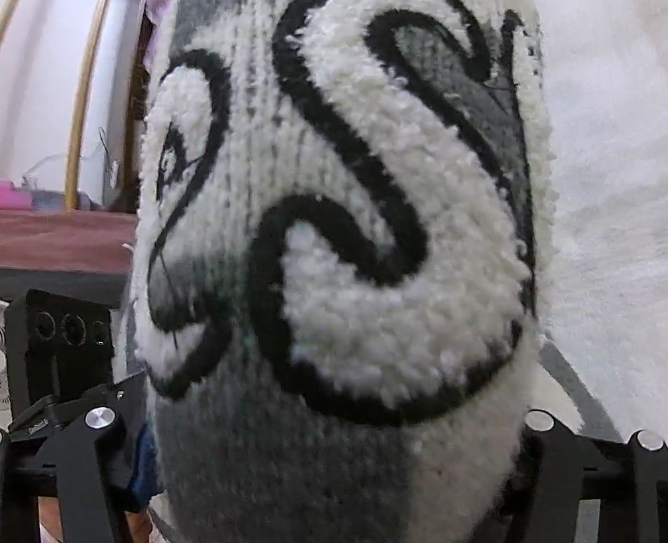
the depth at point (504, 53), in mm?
Its depth is about 63 mm.

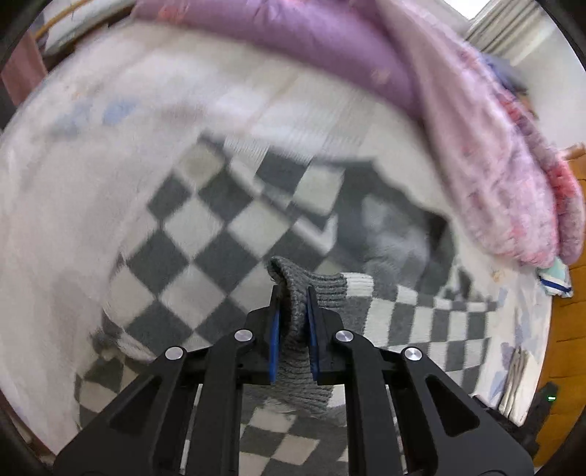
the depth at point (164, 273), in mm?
Its depth is about 178 mm.

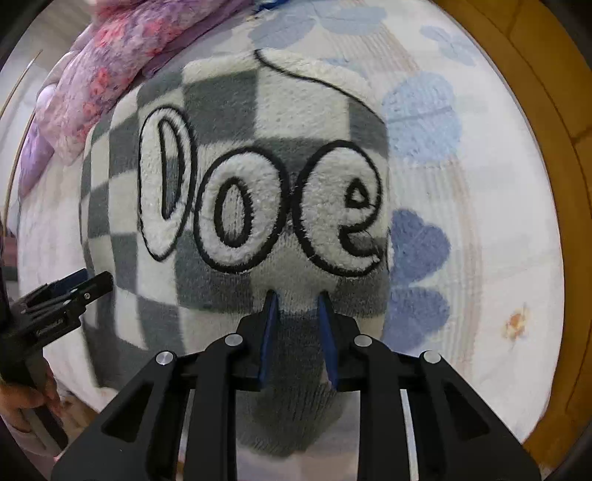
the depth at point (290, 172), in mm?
Its depth is about 113 mm.

